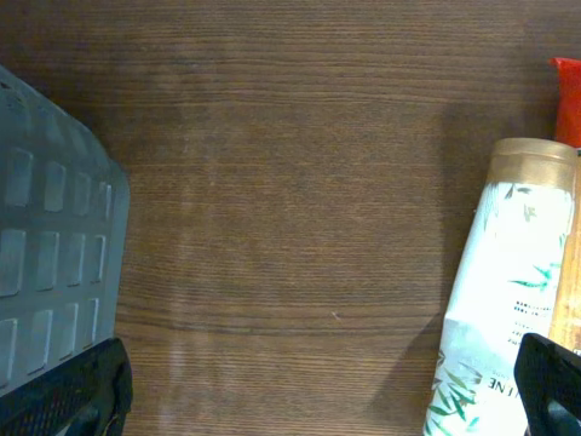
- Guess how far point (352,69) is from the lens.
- That's 11.1 inches.
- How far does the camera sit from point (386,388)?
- Point (386,388) sits about 10.1 inches away.
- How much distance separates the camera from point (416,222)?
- I'd say 10.4 inches.
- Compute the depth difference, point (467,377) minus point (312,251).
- I'd say -1.9 inches.
